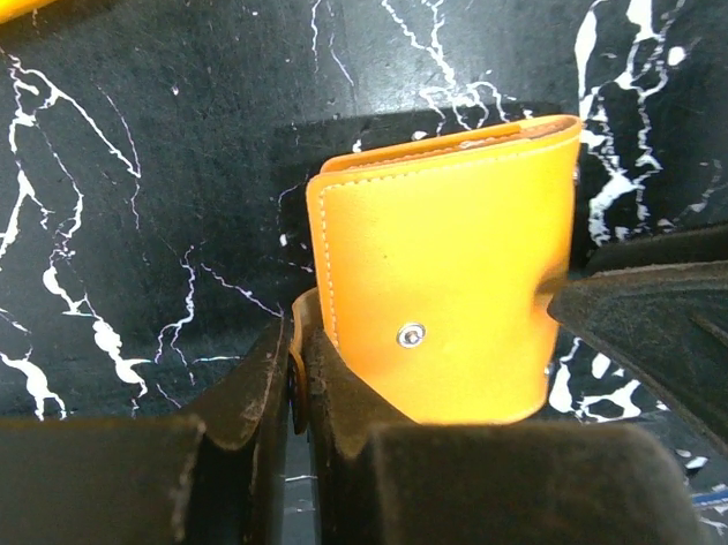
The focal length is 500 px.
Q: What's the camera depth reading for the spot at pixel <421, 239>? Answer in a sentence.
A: The camera is 13.7 cm from the spot at pixel <421, 239>.
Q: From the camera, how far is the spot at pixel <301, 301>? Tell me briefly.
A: 16.1 cm or so.
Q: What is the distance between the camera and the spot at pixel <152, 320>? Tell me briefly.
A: Approximately 16.1 cm.
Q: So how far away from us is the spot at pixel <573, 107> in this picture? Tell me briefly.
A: Looks like 14.9 cm.
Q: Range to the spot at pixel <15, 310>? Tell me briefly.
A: Roughly 15.0 cm from the viewpoint.
